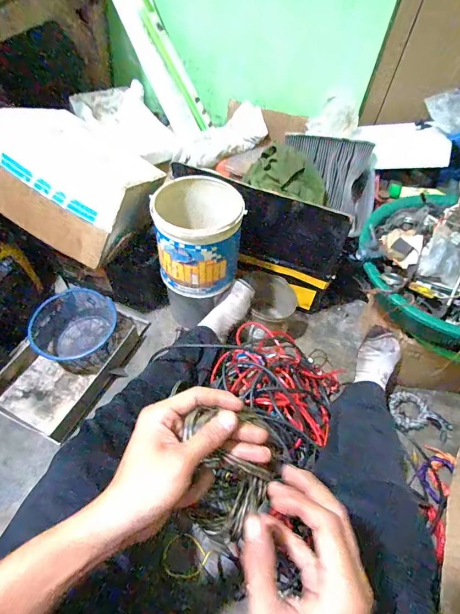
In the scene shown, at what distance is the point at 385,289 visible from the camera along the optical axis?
630mm

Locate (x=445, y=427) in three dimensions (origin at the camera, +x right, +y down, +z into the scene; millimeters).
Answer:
(482, 269, 786)

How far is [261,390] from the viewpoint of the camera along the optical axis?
691 mm

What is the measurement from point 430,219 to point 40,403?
889 mm

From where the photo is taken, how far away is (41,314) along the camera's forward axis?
82.7 centimetres

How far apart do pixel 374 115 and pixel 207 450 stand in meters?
0.967

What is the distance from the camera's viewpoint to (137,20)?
804 mm

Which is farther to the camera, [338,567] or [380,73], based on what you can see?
[380,73]

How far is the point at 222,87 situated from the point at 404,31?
45.1 centimetres

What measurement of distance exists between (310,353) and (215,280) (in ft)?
1.054

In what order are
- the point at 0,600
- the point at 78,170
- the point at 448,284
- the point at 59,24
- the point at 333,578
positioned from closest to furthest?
1. the point at 333,578
2. the point at 0,600
3. the point at 448,284
4. the point at 78,170
5. the point at 59,24

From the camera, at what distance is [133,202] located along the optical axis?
70.4 centimetres

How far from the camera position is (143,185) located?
2.321ft

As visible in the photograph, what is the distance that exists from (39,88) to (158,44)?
29.3cm

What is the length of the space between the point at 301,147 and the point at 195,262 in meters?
0.370

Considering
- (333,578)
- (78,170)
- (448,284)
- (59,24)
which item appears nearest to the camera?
(333,578)

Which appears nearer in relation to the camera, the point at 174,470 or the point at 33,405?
the point at 174,470

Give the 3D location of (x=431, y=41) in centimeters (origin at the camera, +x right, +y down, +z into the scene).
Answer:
(45.7, -60.2, 79.7)

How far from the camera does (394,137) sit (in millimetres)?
843

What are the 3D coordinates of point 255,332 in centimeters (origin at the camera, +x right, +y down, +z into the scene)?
(6.3, 6.1, 86.1)

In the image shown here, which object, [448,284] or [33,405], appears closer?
[448,284]

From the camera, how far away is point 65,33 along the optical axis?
0.801 meters

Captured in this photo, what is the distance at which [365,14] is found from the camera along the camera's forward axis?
78.1 centimetres
